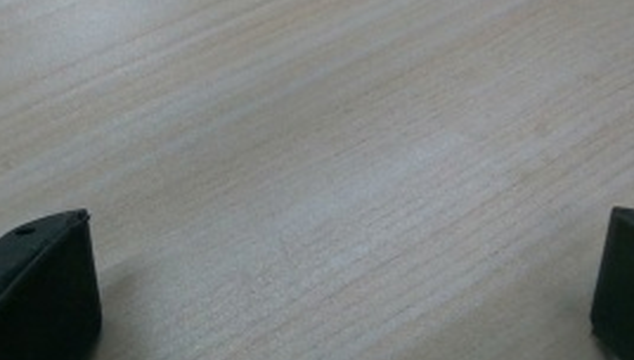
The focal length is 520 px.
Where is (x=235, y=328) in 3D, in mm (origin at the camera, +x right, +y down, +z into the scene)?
(-17, 30, 104)

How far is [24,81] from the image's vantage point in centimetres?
13.3

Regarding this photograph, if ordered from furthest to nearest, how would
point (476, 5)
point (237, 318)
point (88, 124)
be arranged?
point (476, 5), point (88, 124), point (237, 318)

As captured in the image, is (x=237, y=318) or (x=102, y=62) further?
(x=102, y=62)

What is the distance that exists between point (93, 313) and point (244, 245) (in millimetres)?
35

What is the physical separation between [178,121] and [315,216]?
0.043 metres

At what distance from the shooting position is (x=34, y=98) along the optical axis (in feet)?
0.430

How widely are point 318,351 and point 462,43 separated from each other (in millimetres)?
93

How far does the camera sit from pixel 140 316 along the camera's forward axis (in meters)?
0.105

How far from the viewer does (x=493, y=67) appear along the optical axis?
0.141 m

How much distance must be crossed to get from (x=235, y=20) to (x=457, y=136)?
0.070m

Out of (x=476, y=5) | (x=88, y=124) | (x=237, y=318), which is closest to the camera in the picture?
(x=237, y=318)

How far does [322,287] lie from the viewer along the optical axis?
0.358 ft

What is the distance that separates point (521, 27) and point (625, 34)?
3.0 cm

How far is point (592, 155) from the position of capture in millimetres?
127

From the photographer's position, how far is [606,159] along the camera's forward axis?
12.7cm

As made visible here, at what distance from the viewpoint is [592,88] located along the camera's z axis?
0.138 meters

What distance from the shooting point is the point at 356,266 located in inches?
4.40

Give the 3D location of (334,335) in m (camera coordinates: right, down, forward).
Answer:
(0.004, 0.032, 0.105)

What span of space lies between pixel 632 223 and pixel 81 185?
11.2 centimetres

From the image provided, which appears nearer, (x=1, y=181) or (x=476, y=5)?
(x=1, y=181)

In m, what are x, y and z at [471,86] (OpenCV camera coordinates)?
(0.041, -0.025, 0.137)

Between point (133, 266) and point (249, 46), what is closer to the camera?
point (133, 266)
